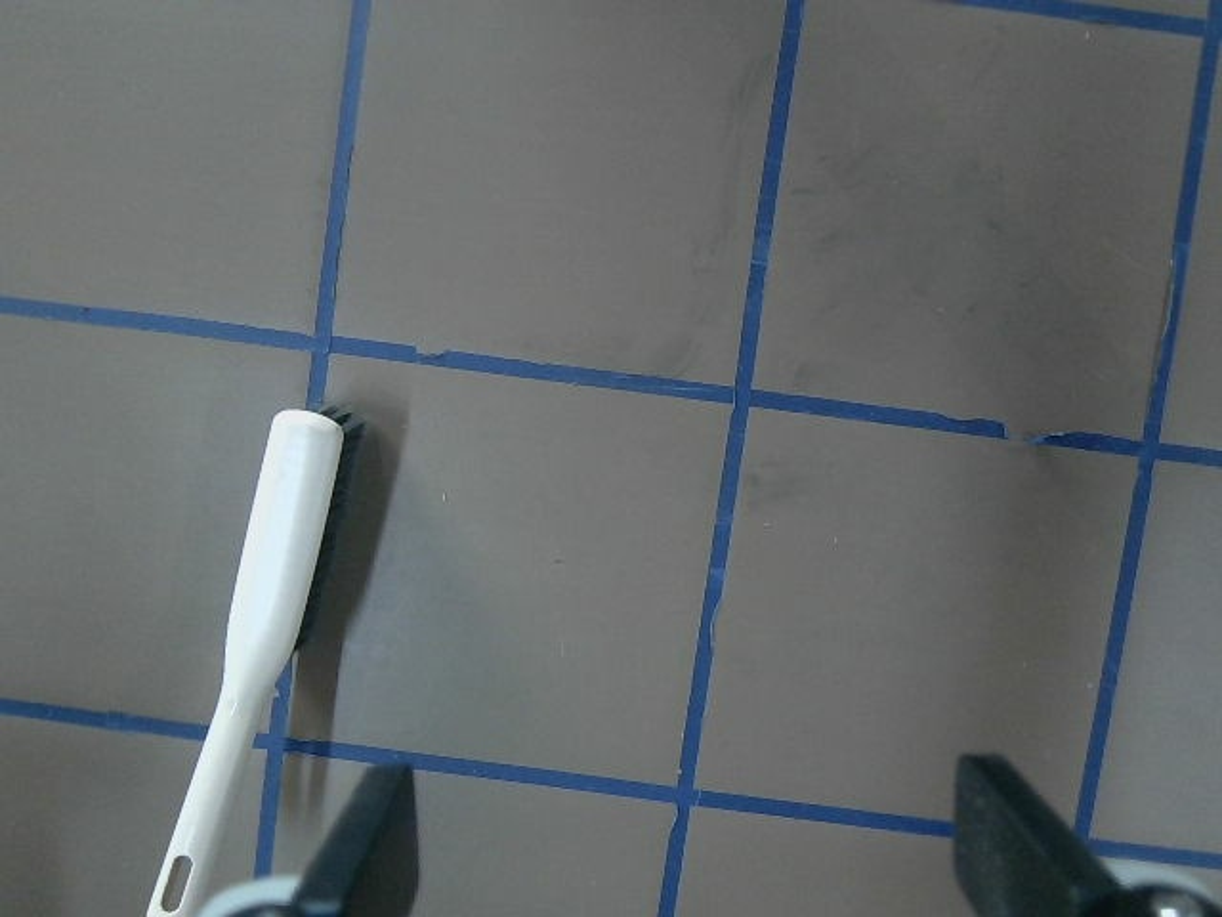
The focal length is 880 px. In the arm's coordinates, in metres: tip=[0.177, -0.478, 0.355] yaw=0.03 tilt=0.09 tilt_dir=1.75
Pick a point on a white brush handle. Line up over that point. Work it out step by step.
White brush handle: at (287, 526)
Where the gripper would land: (646, 555)
Gap right in the image ≈ -0.188 m
Gap up in the image ≈ 0.025 m
Image right, in the arm's axes = (cos(yaw), sin(yaw)) = (cos(0.03), sin(0.03)) = (1.000, 0.030)
Image up, in the arm's axes = (-sin(yaw), cos(yaw)) = (-0.030, 1.000)
Move = gap right × image right + gap up × image up = -0.188 × (1.000, 0.030) + 0.025 × (-0.030, 1.000) = (-0.189, 0.019) m
Goal = tip + move = (0.177, -0.478) + (-0.189, 0.019) = (-0.012, -0.459) m
Length of the move = √((-0.189)² + 0.019²) = 0.190 m
Already lined up (within 0.02 m)? 0.190 ≥ 0.02, so no
